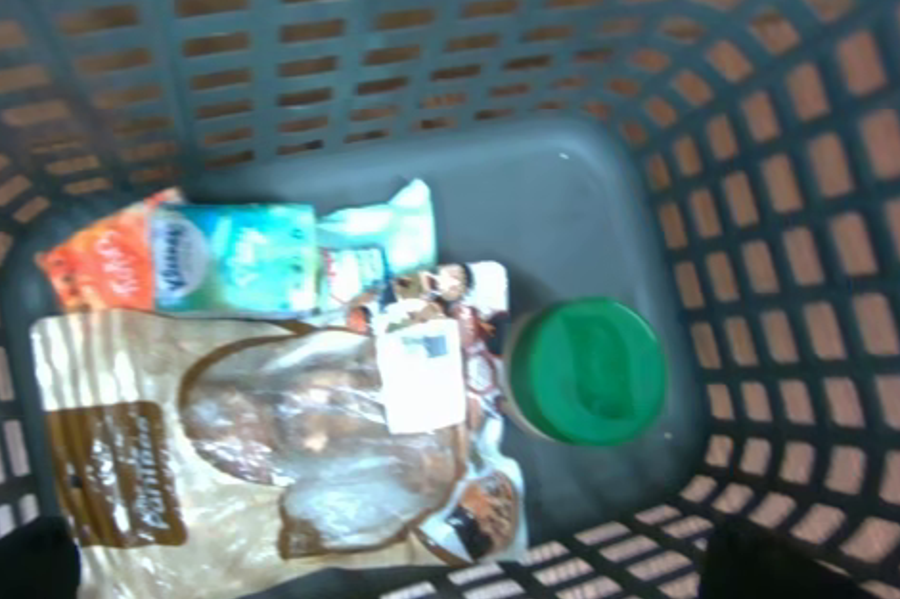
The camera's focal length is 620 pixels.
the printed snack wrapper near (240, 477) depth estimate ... 0.290 metres
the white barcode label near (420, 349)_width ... 0.038 metres
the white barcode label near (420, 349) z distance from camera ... 0.293 metres
